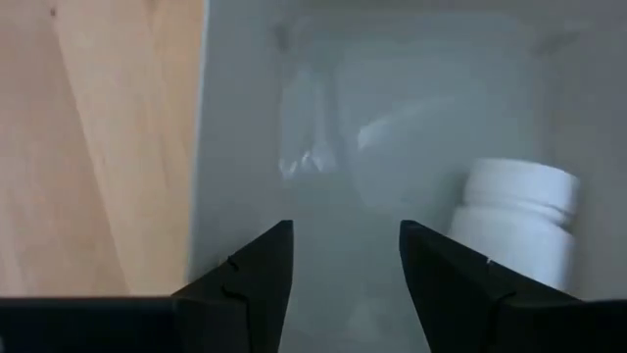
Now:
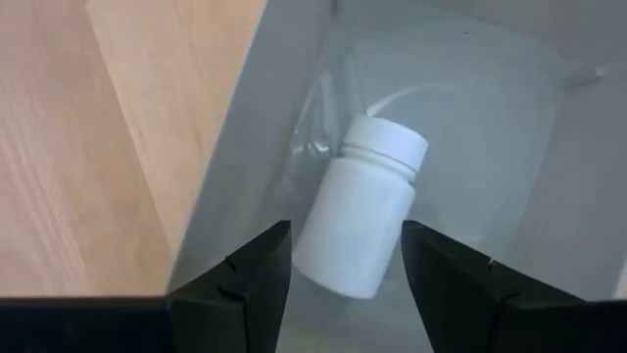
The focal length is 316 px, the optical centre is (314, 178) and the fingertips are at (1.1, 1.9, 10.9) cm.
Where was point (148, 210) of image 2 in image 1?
[107, 248]
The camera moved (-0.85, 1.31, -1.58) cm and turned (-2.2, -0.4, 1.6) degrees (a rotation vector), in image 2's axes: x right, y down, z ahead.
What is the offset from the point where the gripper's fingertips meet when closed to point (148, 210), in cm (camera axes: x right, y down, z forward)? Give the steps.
In image 1: (107, 248)
Lens distortion: small
Corrected for the turn = (107, 248) rotated by (2.2, 0.4, -1.6) degrees = (114, 241)
Disparity in x = 114 - 148 = -34 px
Pixels from centre = 114 - 314 = -200 px
Depth = (focal length · move right - pixels from centre · move ahead) / disparity = (316 · (-0.85) - (-200) · (-1.58)) / (-34) = (-268.6 - 316) / (-34) = -584.6 / (-34) = 17.2 cm
Right of the camera ≈ -9.2 cm
Down from the camera ≈ 1.8 cm
From the fingertips = (right, down, depth) - fingertips = (-9.2, 1.8, 17.2) - (1.1, 1.9, 10.9) = (-10.3, -0.1, 6.3) cm
Would the fingertips close on that exact spot? no
